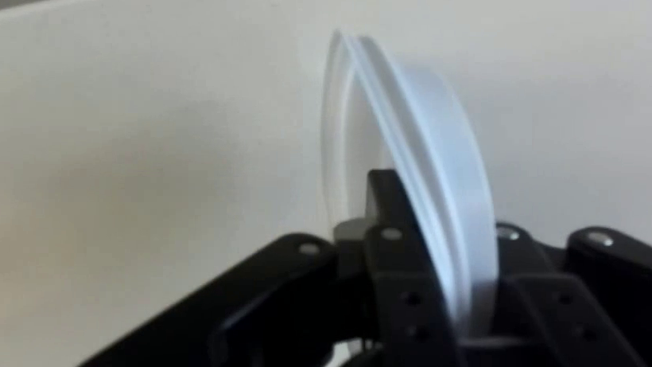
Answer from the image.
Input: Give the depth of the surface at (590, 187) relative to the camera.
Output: 23.7 cm
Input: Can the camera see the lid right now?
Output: yes
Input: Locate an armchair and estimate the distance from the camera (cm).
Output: This image doesn't seem to have an armchair in it.
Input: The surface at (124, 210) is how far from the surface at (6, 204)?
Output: 3.5 cm
